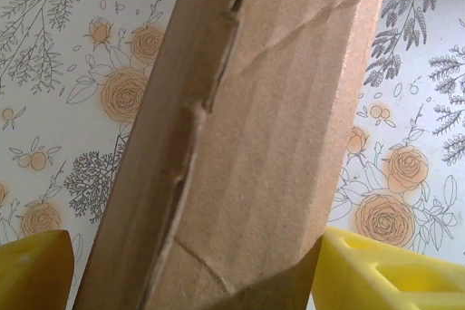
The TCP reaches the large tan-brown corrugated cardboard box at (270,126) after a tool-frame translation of 0.018 m to the right, 0.036 m up and 0.001 m forward.
